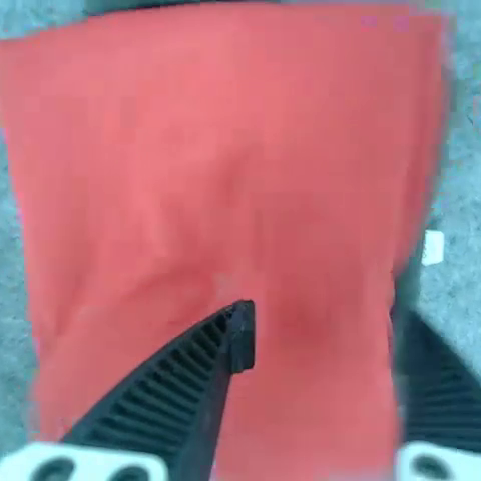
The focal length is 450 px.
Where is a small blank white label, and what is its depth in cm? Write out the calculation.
Location: (433, 246)
Edge pixels: (432, 230), (432, 264)
Apparent size = 264 - 230 = 34 px
True size ≈ 1.7 cm
Depth = focal length * true size / apparent size = 450 * 1.7 / 34 = 22.5 cm
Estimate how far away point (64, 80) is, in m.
0.167
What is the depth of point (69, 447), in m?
0.074
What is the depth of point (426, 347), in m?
0.107
